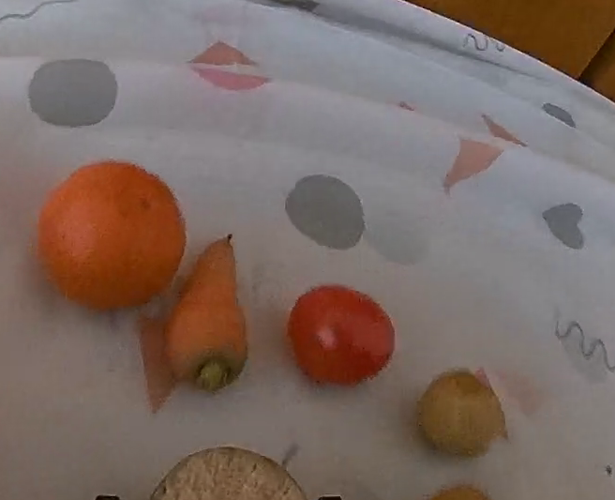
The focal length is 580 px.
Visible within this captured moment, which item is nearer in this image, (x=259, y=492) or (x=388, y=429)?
(x=259, y=492)

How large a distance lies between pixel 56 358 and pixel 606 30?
436mm

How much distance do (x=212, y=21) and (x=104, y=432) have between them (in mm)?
215

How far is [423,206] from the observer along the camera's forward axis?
23.6 centimetres

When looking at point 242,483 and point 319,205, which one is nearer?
point 242,483

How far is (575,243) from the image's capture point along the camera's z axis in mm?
273

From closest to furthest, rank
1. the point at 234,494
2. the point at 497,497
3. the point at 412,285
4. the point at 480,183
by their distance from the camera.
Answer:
the point at 234,494, the point at 497,497, the point at 412,285, the point at 480,183

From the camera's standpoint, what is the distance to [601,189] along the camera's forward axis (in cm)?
27.8

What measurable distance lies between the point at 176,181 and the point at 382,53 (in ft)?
0.557

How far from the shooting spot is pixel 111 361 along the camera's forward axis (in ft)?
0.458

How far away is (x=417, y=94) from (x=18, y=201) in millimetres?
215

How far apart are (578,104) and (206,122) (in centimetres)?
31.1

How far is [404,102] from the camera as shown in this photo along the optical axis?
288 millimetres

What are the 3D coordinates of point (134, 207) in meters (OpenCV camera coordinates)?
(-0.042, -0.011, 0.137)

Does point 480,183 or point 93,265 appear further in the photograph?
point 480,183

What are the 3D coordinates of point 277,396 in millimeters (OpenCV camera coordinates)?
(-8, 40, 154)

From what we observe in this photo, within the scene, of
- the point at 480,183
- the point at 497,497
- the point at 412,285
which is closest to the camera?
the point at 497,497

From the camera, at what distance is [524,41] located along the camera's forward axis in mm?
387

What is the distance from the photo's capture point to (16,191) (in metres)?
0.160

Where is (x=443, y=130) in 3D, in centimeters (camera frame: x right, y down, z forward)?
(5.8, -5.2, 23.8)

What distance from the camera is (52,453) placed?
0.117 m

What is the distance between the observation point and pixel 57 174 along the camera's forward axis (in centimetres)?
17.2
